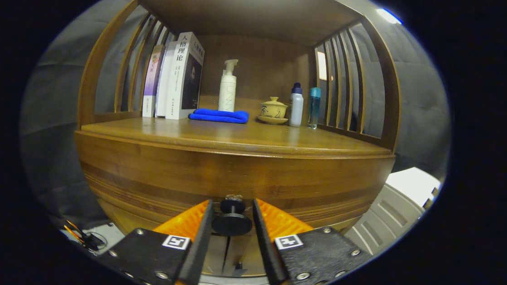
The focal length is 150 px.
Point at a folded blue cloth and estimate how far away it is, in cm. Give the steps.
Pixel: (219, 116)
Endpoints: (190, 114), (248, 117)
Span in the image = sqrt((248 - 190)^2 + (117 - 114)^2) = 58 px
Physical span ≈ 14.0 cm
Depth = focal length * physical span / span in the image = 150 * 14.0 / 58 = 36.2 cm
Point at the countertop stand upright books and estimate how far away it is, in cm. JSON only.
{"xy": [174, 78], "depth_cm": 29.7}
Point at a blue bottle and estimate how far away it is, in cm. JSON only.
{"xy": [313, 107], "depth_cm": 38.8}
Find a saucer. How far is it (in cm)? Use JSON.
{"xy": [273, 120], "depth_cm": 37.4}
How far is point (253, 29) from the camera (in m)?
0.358
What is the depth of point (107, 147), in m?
0.145
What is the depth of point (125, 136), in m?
0.148
